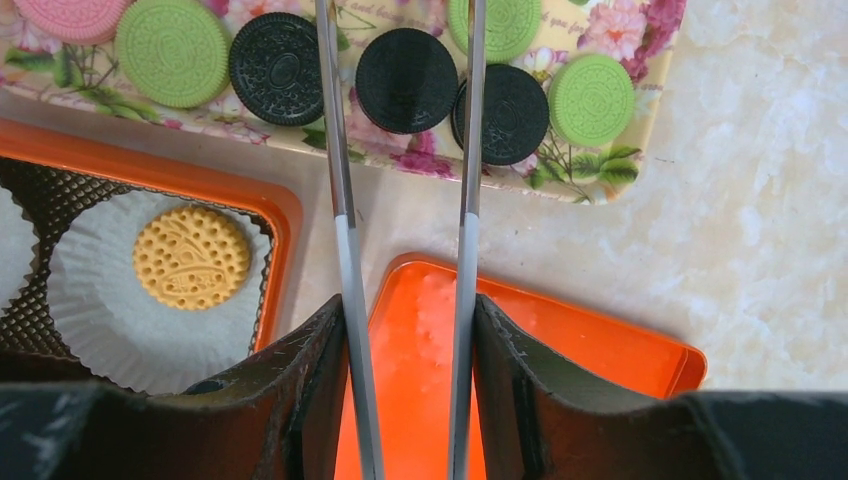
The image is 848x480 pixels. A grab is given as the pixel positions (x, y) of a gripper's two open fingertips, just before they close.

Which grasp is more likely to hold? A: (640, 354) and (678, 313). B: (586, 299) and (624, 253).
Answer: A

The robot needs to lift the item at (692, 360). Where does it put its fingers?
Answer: [[641, 352], [674, 313]]

